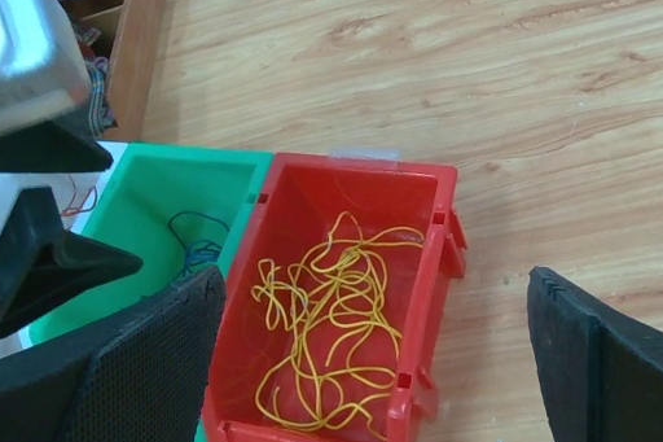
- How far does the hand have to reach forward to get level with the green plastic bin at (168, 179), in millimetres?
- about 196 mm
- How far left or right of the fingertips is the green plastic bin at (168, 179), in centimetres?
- left: 16.2 cm
